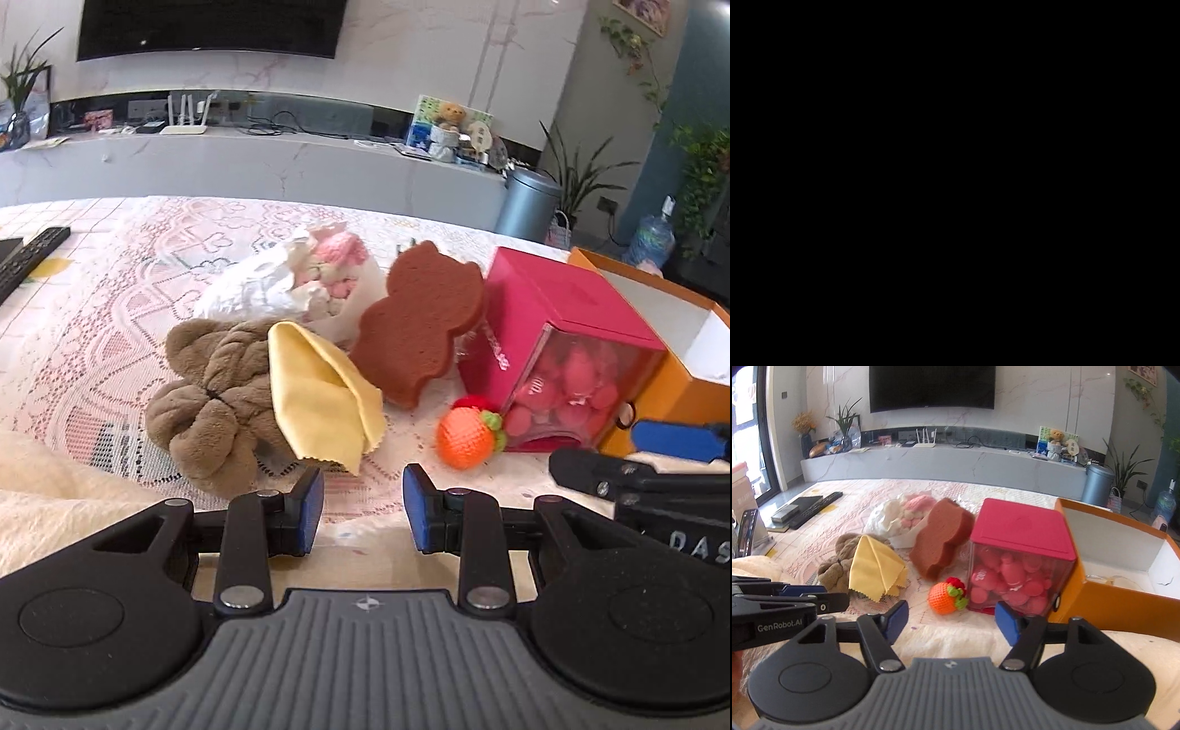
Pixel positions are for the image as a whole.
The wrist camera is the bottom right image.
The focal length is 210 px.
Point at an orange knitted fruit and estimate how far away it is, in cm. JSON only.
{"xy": [945, 598], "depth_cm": 26.6}
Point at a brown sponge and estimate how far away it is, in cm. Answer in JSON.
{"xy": [939, 540], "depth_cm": 30.9}
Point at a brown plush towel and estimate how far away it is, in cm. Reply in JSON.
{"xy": [838, 562], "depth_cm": 29.7}
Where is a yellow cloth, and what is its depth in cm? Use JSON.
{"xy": [872, 570], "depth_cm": 27.6}
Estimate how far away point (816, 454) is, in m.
1.88
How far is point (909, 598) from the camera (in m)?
0.31
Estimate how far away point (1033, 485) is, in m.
1.72
